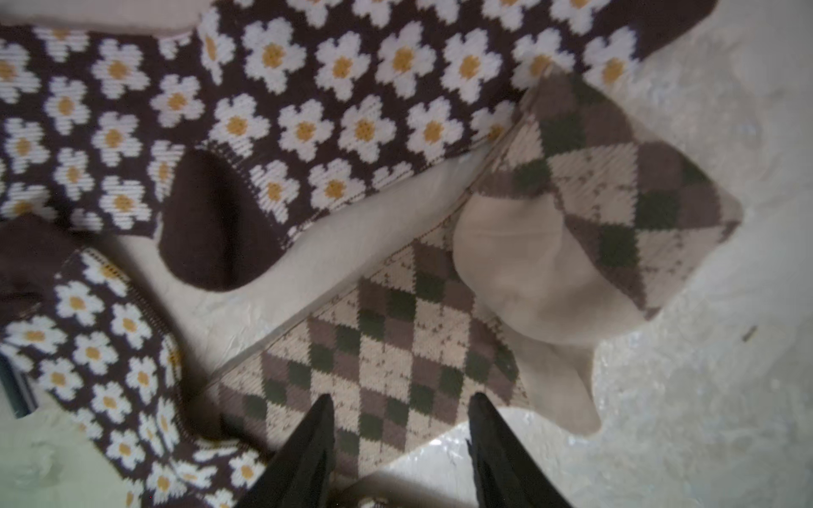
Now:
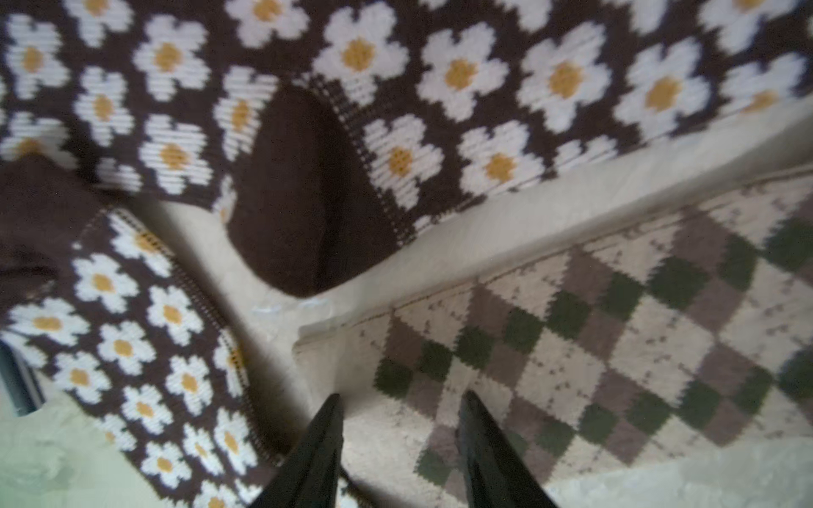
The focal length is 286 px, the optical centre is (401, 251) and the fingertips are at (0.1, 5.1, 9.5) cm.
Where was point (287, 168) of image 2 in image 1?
[193, 204]
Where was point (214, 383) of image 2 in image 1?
[159, 378]
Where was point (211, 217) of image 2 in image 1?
[155, 245]
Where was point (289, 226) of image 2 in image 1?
[195, 242]
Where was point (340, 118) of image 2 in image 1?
[233, 166]
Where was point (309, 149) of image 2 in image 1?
[209, 189]
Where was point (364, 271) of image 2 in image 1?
[266, 270]
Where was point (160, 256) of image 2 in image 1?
[119, 281]
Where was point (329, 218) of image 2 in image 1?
[228, 235]
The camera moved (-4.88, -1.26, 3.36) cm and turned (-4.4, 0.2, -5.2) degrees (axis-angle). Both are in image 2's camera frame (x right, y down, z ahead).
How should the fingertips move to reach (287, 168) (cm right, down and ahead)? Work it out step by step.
Same point in image 1: (193, 204)
Lens distortion: small
Without the rotation = (193, 204) rotated by (4.4, -0.2, 5.2) degrees = (194, 162)
Disparity in x = 194 - 287 = -93 px
Pixels from centre = 194 - 401 = -207 px
Depth = (focal length × move right - pixels from centre × move ahead) / disparity = (286 × (-4.88) - (-207) × 3.36) / (-93) = (-1395.68 - (-695.52)) / (-93) = -700.16 / (-93) = 7.5 cm
Right of the camera = (x - centre x) × depth / focal length = (287 - 401) × 7.5 / 286 = -3.0 cm
Down from the camera = (y - centre y) × depth / focal length = (168 - 251) × 7.5 / 286 = -2.2 cm
From the fingertips = (right, down, depth) - fingertips = (-3.0, -2.2, 7.5) - (0.1, 5.1, 9.5) = (-3.1, -7.3, -2.0) cm
Is that point where the fingertips would close? no
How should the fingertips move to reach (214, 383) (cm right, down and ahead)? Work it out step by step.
Same point in image 1: (159, 378)
Lens distortion: small
Without the rotation = (159, 378) rotated by (4.4, -0.2, 5.2) degrees = (155, 331)
Disparity in x = 155 - 214 = -59 px
Pixels from centre = 155 - 401 = -246 px
Depth = (focal length × move right - pixels from centre × move ahead) / disparity = (286 × (-4.88) - (-246) × 3.36) / (-59) = (-1395.68 - (-826.56)) / (-59) = -569.12 / (-59) = 9.6 cm
Right of the camera ≈ -6.3 cm
Down from the camera ≈ 4.2 cm
From the fingertips = (right, down, depth) - fingertips = (-6.3, 4.2, 9.6) - (0.1, 5.1, 9.5) = (-6.4, -0.9, 0.1) cm
Is that point where the fingertips would close? no
